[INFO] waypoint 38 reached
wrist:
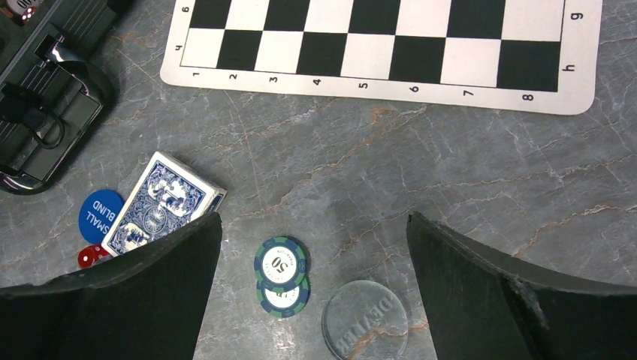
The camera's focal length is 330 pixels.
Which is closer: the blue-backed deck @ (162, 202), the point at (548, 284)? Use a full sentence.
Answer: In the comparison between the blue-backed deck @ (162, 202) and the point at (548, 284), the closer to the camera is the point at (548, 284).
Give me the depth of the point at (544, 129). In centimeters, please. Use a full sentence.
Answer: The depth of the point at (544, 129) is 21.3 centimetres.
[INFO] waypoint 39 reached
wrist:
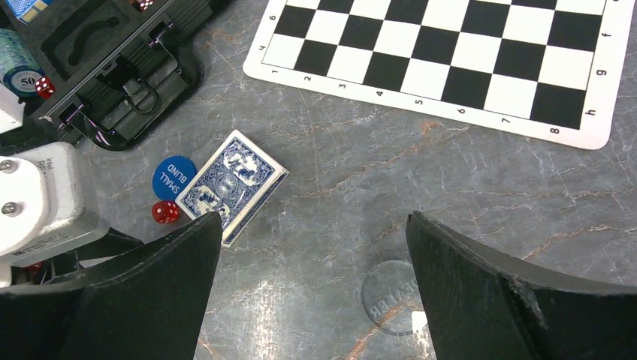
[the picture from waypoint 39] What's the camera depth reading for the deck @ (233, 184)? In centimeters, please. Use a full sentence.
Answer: The camera's distance to the deck @ (233, 184) comes out to 29.5 centimetres.
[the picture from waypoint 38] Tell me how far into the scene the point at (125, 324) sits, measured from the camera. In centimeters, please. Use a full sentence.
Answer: The distance from the camera to the point at (125, 324) is 7.5 centimetres.
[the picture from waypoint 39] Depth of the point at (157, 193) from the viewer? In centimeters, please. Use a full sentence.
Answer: The camera depth at the point at (157, 193) is 32.8 centimetres.
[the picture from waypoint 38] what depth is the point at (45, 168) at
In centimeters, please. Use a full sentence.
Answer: From the look of it, the point at (45, 168) is 28.7 centimetres from the camera.
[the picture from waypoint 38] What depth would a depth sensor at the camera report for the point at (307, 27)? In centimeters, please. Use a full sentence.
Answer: Relative to the camera, the point at (307, 27) sits at a depth of 26.5 centimetres.
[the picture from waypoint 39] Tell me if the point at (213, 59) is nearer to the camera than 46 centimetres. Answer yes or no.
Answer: yes
